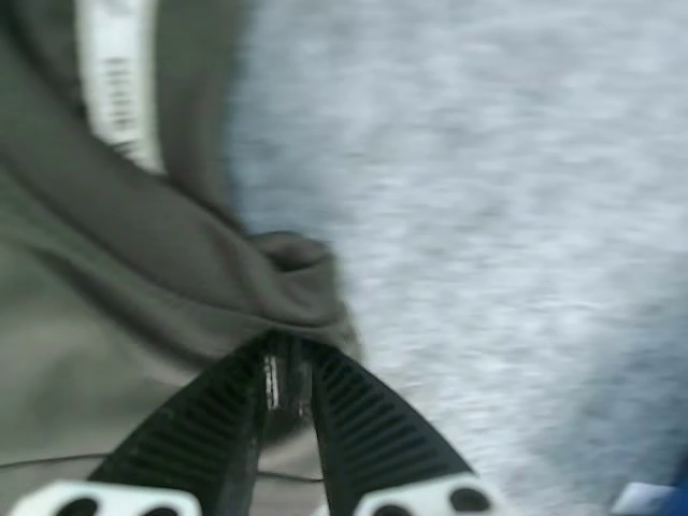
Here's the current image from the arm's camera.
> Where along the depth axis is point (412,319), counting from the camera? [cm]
12.1 centimetres
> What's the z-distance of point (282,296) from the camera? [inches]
4.4 inches
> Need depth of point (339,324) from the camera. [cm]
11.6 centimetres
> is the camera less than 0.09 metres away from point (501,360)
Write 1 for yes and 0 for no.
0
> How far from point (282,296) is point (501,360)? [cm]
6.0 centimetres
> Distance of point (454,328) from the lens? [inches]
4.8 inches
